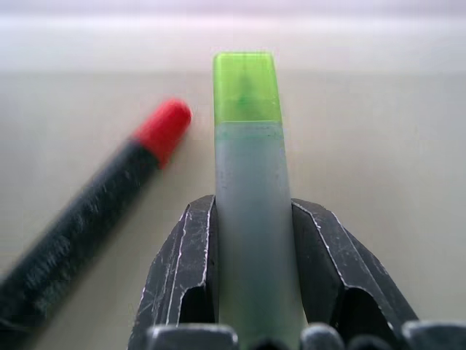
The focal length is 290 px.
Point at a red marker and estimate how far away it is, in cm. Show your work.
Location: (42, 277)
Opposite edges: (67, 207), (107, 237)
Apparent size = sqrt((107 - 67)^2 + (237 - 207)^2) = 50 px
Real size: about 1.7 cm
Distance from the camera = focal length * real size / apparent size = 290 * 1.7 / 50 = 9.9 cm
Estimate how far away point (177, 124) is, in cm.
11.9
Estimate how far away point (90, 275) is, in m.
0.103
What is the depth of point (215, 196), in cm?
9.1
